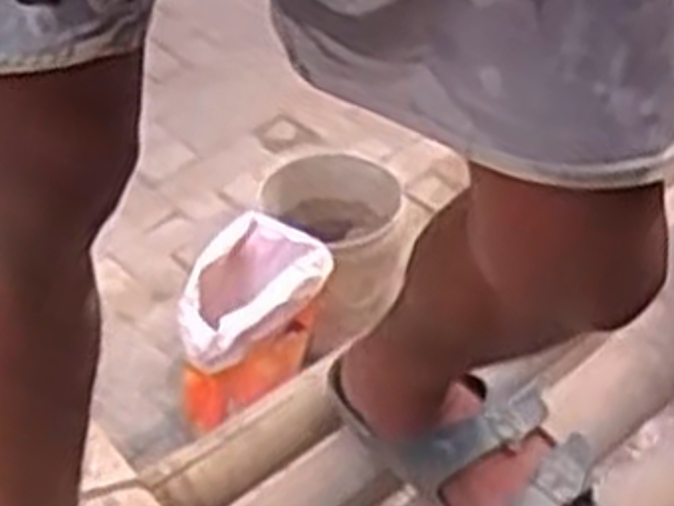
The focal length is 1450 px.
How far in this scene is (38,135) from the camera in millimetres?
627

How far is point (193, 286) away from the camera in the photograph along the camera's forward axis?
7.911 feet

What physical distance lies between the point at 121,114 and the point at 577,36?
0.206 metres

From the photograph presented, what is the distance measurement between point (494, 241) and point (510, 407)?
1.105 feet

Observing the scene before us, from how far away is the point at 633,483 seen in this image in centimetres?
103.3

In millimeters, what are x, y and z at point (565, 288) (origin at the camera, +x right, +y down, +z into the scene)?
(106, 17, 672)

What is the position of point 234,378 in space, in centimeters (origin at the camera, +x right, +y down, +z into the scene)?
(-17.3, 21.1, 247.0)

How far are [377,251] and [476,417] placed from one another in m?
1.678

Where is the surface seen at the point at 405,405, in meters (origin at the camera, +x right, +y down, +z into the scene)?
(0.047, 0.104, 0.995)

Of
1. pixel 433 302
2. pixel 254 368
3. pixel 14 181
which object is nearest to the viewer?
pixel 14 181

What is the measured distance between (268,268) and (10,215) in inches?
70.52

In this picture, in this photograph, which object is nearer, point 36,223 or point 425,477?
point 36,223

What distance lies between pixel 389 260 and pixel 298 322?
25.4 centimetres

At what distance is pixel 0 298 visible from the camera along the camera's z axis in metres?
0.692

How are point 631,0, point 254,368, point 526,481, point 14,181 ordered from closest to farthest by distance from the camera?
point 631,0 < point 14,181 < point 526,481 < point 254,368

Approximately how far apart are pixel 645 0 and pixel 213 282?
187.7cm

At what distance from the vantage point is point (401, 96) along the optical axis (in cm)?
65.9

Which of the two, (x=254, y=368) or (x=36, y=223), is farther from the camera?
(x=254, y=368)

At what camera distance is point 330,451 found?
3.518 ft

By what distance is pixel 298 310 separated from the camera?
246.0 centimetres

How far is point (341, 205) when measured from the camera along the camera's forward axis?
2720mm

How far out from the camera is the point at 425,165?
116.63 inches

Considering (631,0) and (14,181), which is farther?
(14,181)
